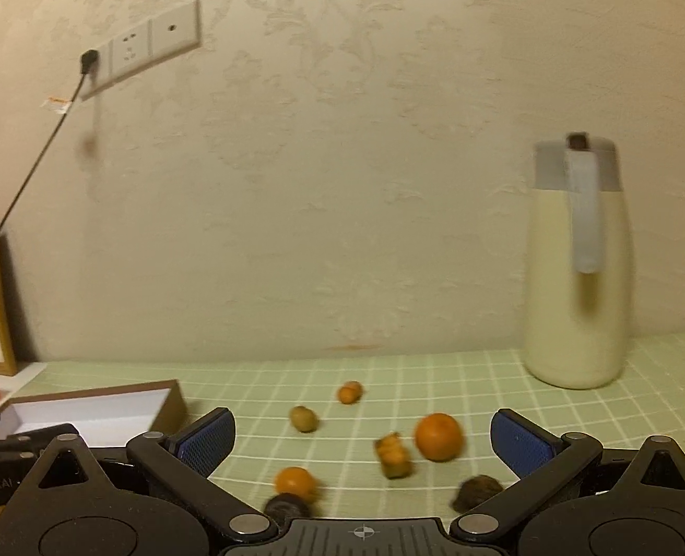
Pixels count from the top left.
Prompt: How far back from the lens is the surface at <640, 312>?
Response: 0.447m

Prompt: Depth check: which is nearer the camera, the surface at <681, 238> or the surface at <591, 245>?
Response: the surface at <591, 245>

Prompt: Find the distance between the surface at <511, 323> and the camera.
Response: 0.495m

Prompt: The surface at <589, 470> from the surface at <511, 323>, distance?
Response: 0.462m

